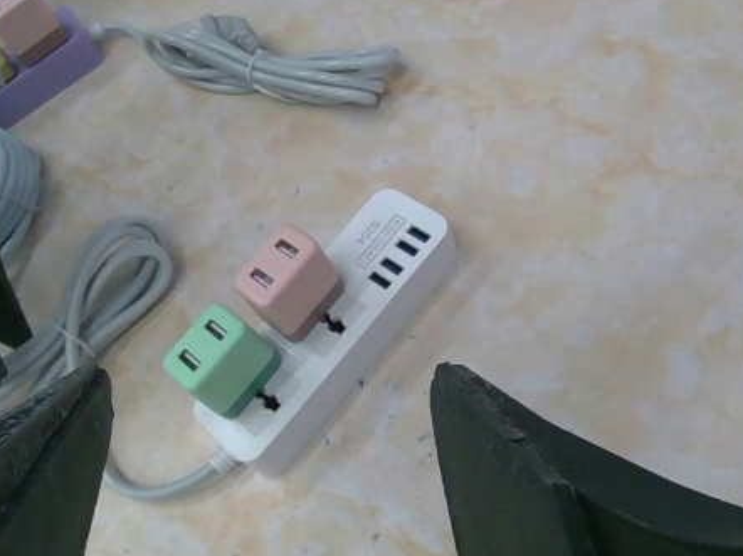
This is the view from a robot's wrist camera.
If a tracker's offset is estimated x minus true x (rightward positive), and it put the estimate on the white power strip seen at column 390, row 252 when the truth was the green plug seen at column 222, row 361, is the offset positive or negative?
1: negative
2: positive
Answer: 2
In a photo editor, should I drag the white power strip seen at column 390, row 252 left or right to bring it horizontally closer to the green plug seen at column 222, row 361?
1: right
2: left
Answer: 2
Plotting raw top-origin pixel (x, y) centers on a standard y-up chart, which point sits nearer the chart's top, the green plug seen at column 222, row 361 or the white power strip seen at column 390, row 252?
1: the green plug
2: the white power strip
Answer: 1
